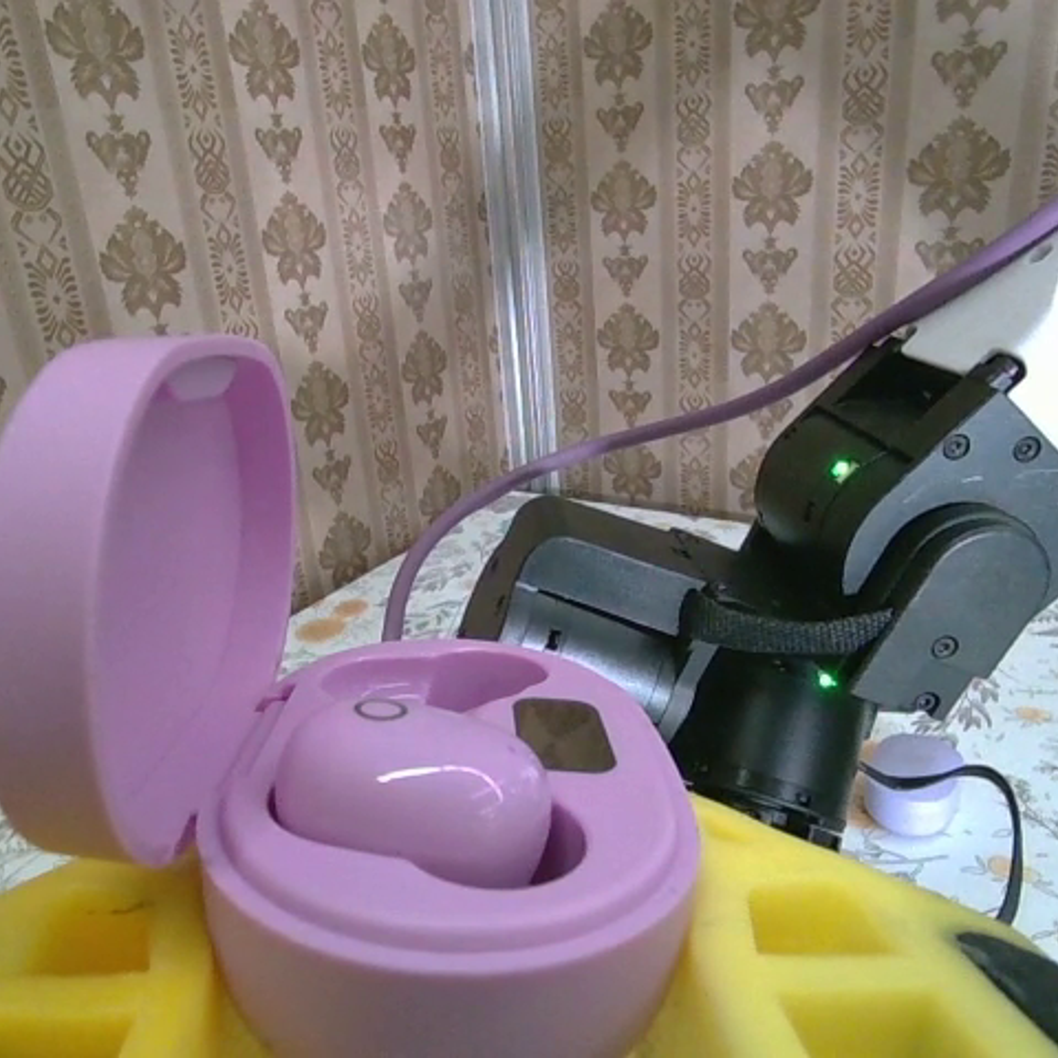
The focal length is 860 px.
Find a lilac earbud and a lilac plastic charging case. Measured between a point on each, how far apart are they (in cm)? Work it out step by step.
Lilac earbud: pixel (435, 787), depth ≈ 6.0 cm
Lilac plastic charging case: pixel (135, 715), depth ≈ 6.6 cm
Gap in the image plane ≈ 2.4 cm
Depth gap = 6.6 - 6.0 = 0.6 cm
Total distance = √(gap in the image plane² + depth gap²) = √(2.4² + 0.6²) = 2.5 cm
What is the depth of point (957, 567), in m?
0.20
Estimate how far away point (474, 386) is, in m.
0.91
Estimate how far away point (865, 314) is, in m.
0.73
